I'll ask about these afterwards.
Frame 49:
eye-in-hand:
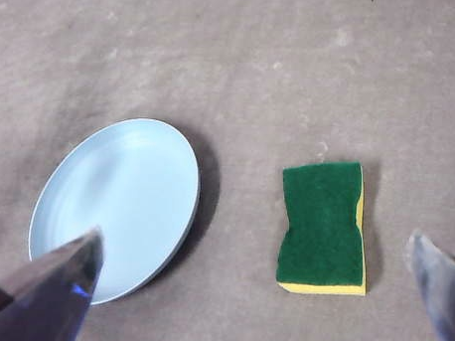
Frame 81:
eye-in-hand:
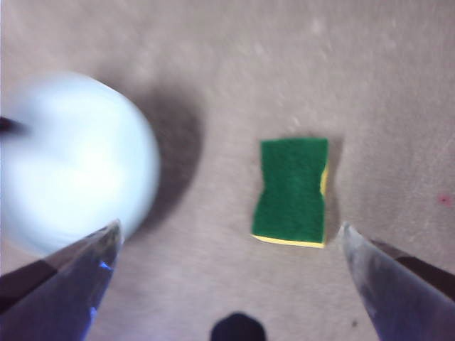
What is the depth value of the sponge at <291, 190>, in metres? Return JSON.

{"value_m": 0.297}

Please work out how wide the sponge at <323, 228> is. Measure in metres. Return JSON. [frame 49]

{"value_m": 0.060}

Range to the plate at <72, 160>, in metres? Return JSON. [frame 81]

{"value_m": 0.401}

